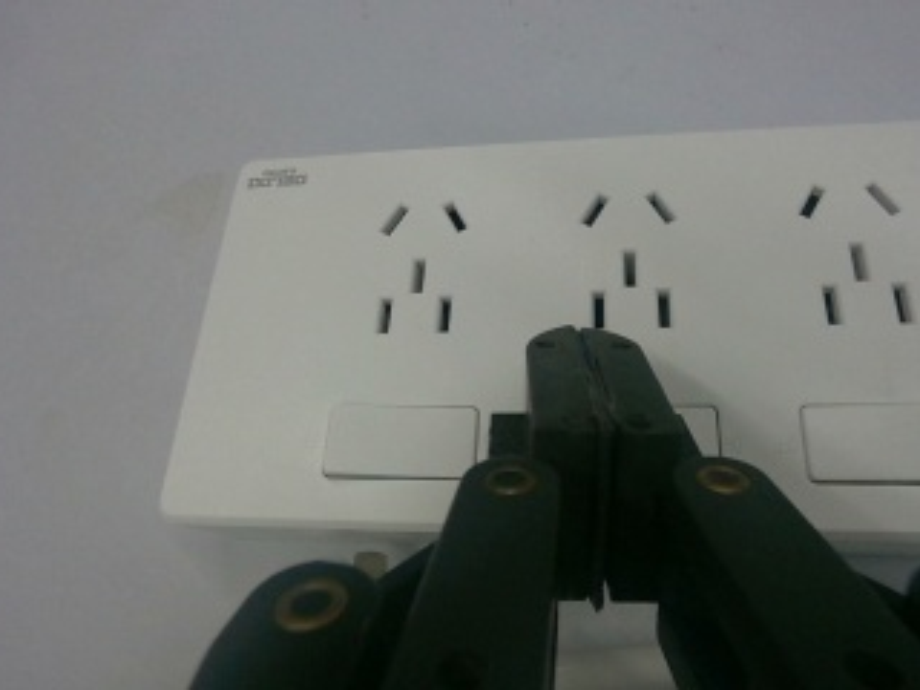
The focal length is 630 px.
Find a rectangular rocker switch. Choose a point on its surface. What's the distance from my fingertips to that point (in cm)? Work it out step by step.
Where the fingertips would meet: at (571, 380), depth ≈ 11.2 cm
Rectangular rocker switch: at (401, 441), depth ≈ 11.9 cm
Forward = object depth − fingertip depth = 11.9 − 11.2 = 0.7 cm
Right of the fingertips ≈ -3.2 cm
Down from the fingertips ≈ 1.2 cm
Distance = √(forward² + right² + down²) = √(0.7² + (-3.2)² + 1.2²) = 3.5 cm
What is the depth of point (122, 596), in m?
0.139
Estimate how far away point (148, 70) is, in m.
0.204
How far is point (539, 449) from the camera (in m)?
0.077
